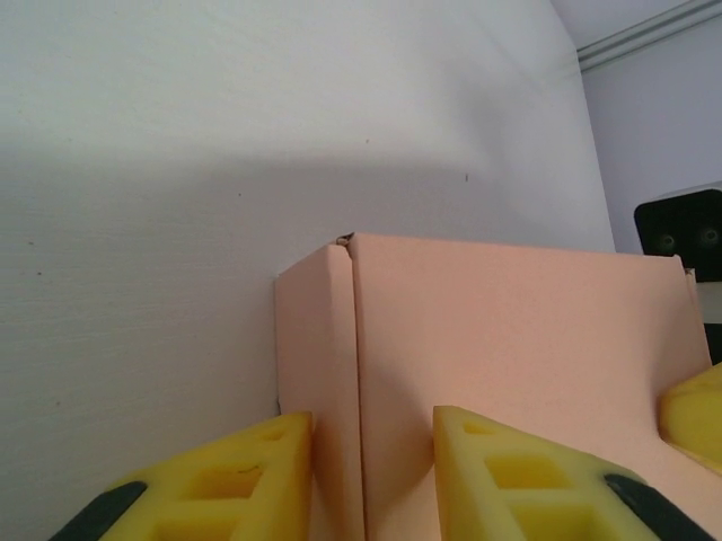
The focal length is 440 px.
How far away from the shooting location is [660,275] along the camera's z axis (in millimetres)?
165

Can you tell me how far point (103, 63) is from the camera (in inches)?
3.89

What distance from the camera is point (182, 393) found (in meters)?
0.101

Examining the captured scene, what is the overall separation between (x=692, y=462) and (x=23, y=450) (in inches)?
7.55

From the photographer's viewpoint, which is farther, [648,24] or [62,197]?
[648,24]

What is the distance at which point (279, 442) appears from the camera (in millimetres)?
76

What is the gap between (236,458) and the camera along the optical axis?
0.234ft

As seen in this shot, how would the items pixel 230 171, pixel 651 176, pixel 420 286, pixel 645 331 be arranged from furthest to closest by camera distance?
1. pixel 651 176
2. pixel 645 331
3. pixel 230 171
4. pixel 420 286

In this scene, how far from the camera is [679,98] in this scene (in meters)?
0.687

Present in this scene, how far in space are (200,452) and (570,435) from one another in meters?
0.099

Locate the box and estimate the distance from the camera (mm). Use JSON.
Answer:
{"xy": [508, 327], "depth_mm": 115}

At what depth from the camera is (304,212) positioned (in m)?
0.143

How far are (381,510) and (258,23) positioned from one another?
0.143 metres

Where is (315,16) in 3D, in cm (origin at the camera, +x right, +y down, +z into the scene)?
(-1.6, -9.6, 16.6)

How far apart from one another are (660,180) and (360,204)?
2.342 feet

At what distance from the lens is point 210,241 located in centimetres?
11.4

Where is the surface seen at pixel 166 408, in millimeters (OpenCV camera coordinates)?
(-42, 31, 97)

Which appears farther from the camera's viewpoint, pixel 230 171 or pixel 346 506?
pixel 230 171
